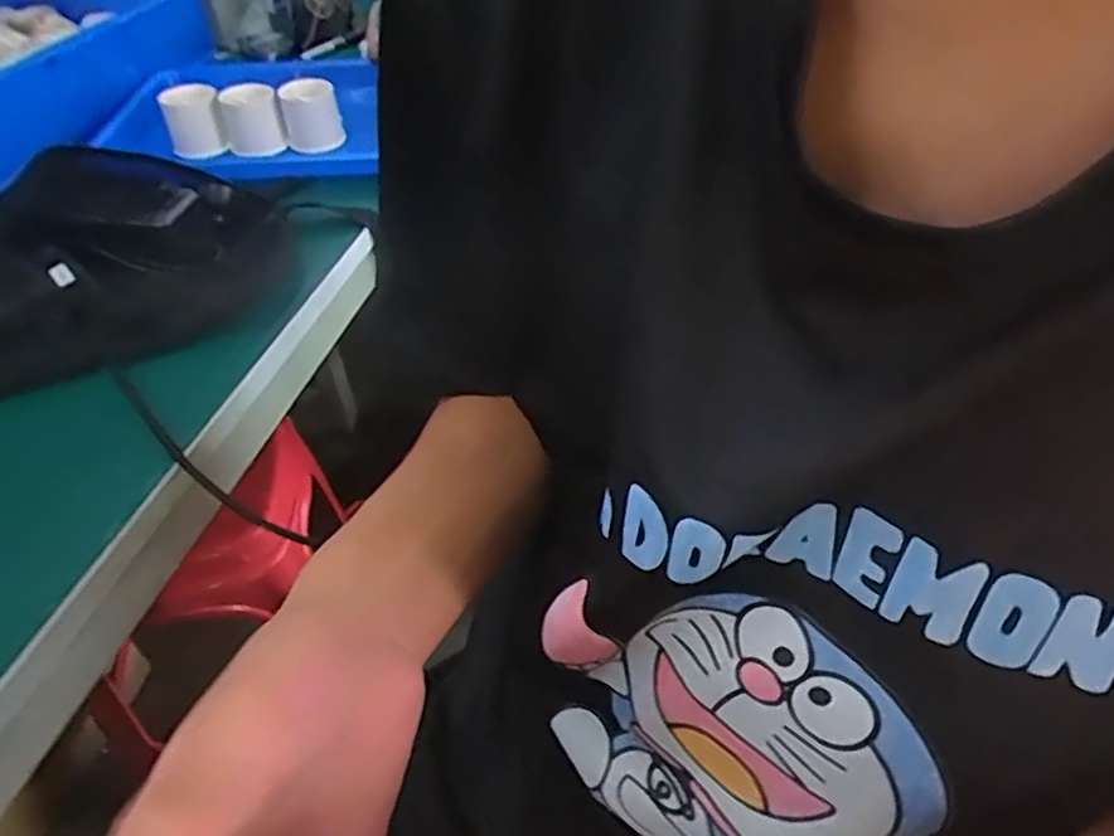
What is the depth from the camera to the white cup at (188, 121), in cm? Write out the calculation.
Edges: (184, 83), (200, 159)
Physical size across the view ~ 7.4 cm
Size in pixels = sqrt((200 - 184)**2 + (159 - 83)**2) = 78 px
Focal length ~ 740 px
Distance from the camera = focal length * physical size / size in pixels = 740 * 7.4 / 78 = 70.2 cm
